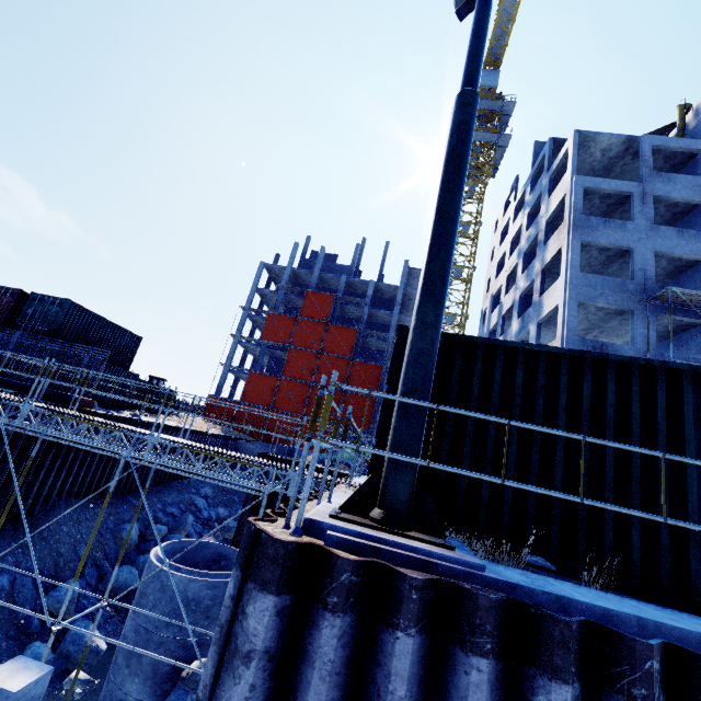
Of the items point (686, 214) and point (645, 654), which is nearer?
point (645, 654)

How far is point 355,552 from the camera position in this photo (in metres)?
2.82

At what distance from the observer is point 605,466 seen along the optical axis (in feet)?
13.0

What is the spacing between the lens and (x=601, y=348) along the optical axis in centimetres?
1872

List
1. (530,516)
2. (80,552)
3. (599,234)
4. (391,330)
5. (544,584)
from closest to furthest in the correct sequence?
1. (544,584)
2. (530,516)
3. (80,552)
4. (599,234)
5. (391,330)

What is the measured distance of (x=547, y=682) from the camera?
2264mm

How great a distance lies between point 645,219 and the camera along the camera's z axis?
68.5 feet

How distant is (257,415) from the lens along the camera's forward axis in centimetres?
4125

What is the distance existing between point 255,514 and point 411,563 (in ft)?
42.3

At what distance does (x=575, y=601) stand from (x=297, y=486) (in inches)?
92.1

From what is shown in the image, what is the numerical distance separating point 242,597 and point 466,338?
3.79 m

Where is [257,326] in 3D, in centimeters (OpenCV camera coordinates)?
(-1372, -349, 5197)

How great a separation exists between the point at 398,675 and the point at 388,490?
1312 mm

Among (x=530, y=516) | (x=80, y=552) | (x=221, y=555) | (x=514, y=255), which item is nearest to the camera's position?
(x=530, y=516)

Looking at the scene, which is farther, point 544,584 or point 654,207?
point 654,207

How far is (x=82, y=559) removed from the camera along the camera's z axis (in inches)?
336

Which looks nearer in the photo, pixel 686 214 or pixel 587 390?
pixel 587 390

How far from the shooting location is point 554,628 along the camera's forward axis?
233 centimetres

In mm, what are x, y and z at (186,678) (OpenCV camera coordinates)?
(-4413, 8840, 9445)

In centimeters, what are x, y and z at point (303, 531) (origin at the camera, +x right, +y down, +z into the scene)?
(-40, 154, 297)

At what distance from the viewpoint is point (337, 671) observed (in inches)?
93.7

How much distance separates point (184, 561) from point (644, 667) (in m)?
14.3

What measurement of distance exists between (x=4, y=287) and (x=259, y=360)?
27332mm
